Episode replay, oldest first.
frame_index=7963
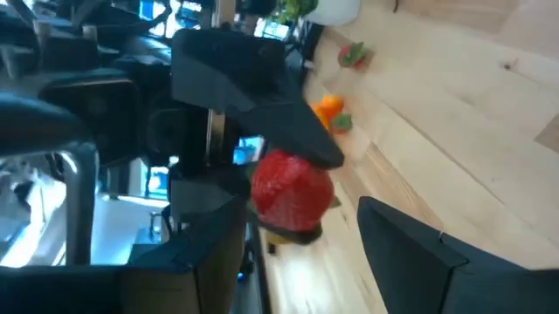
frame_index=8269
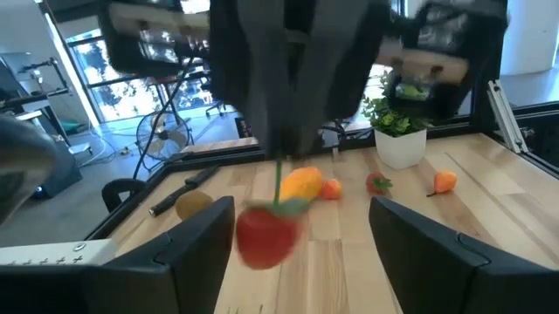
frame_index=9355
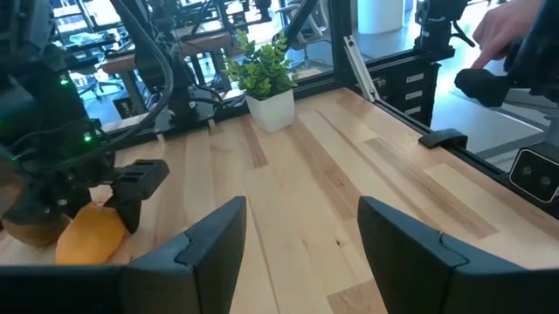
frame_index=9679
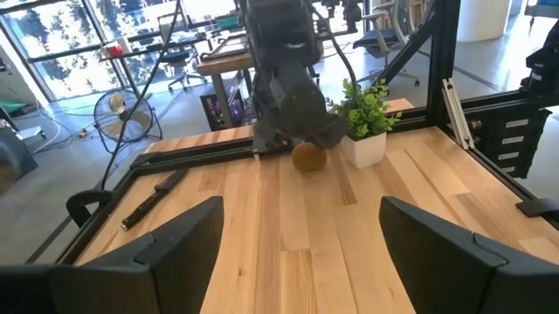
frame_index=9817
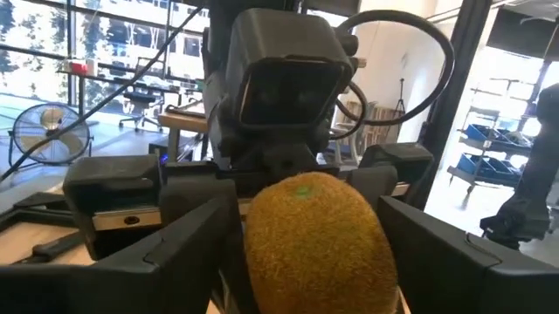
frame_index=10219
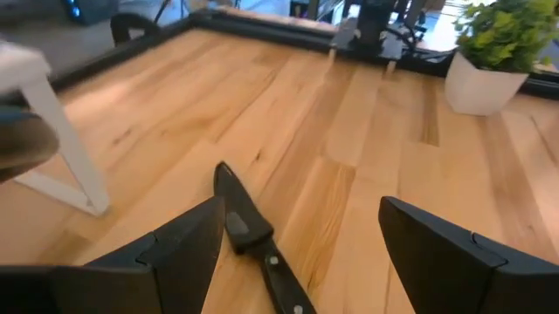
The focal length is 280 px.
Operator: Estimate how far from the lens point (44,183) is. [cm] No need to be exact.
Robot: 26
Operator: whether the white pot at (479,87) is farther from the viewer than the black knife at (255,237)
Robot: Yes
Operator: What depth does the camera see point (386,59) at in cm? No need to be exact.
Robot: 48
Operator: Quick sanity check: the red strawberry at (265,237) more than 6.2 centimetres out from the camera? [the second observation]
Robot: Yes
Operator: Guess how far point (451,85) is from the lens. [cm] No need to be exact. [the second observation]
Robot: 14
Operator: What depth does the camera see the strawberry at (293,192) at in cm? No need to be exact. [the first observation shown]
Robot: 10
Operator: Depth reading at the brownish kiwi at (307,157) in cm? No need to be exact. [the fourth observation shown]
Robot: 58
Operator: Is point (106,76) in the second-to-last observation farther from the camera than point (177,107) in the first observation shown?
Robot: Yes
